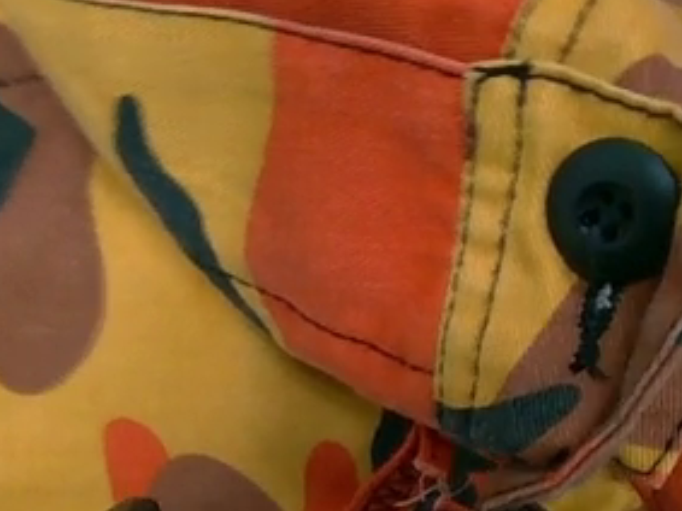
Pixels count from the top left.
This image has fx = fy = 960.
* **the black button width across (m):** 0.016
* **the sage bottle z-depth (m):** No sage bottle visible.
